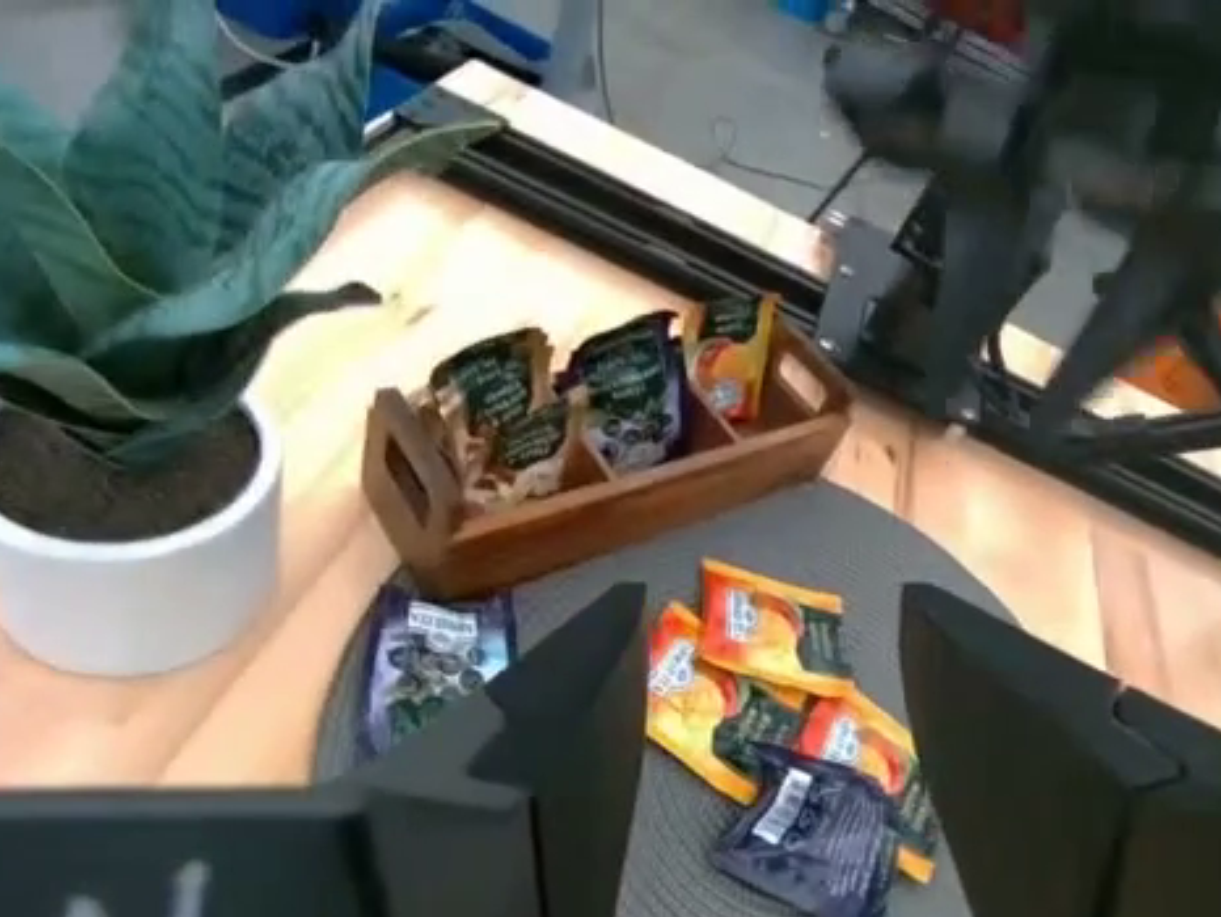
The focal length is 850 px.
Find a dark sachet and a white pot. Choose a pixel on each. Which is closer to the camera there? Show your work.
Dark sachet: at (808, 847), depth ≈ 33.7 cm
White pot: at (132, 606), depth ≈ 27.0 cm
Compare the depths: 27.0 < 33.7
Answer: white pot
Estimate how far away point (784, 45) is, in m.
3.625
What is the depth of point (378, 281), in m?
0.482
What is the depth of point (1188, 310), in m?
0.239
